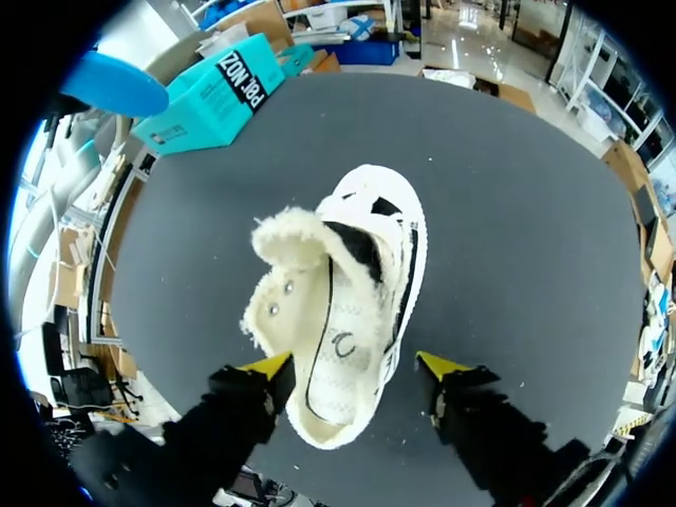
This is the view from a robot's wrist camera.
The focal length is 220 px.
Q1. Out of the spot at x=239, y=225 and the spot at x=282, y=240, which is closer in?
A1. The spot at x=282, y=240

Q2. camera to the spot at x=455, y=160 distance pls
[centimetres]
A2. 22.7 cm

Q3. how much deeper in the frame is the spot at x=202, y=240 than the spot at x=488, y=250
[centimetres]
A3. 7.0 cm

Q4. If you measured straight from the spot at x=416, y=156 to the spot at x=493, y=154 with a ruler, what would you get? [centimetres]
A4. 11.1 cm

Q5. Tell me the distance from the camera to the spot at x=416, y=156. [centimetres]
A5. 23.6 cm

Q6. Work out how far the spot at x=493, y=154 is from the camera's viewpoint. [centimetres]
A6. 22.0 cm

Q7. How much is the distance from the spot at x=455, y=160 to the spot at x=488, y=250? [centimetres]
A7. 11.9 cm

